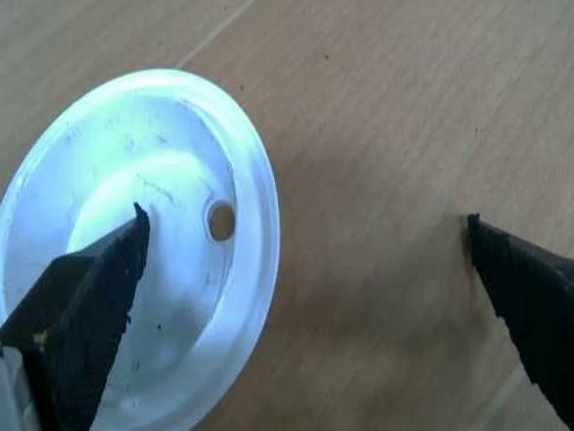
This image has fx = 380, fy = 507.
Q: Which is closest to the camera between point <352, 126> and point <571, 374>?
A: Point <571, 374>
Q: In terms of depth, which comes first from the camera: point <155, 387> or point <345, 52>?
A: Point <155, 387>
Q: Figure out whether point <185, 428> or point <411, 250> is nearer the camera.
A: Point <185, 428>
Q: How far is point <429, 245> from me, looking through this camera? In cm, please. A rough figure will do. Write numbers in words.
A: Thirteen centimetres
